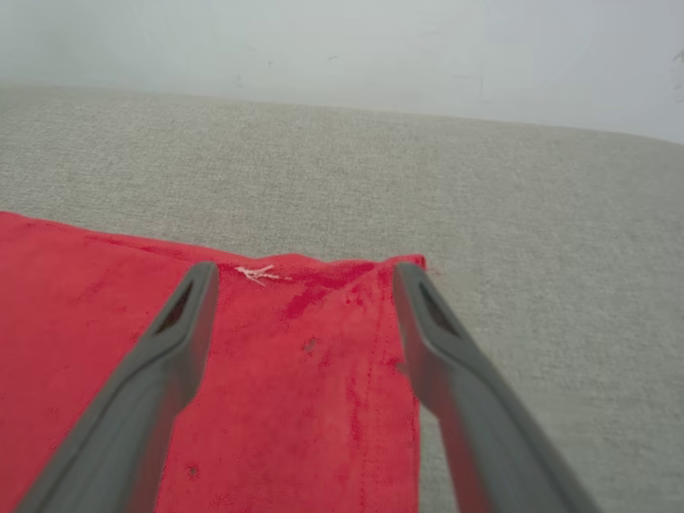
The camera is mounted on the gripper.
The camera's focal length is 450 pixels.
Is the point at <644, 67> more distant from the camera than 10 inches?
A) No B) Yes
B
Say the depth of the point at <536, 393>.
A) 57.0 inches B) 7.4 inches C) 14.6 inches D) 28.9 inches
B
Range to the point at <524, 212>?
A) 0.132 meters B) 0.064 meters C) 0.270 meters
C
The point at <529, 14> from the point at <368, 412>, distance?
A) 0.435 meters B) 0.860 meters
A
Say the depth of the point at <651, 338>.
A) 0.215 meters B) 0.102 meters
A
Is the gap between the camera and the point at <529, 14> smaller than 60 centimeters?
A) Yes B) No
A
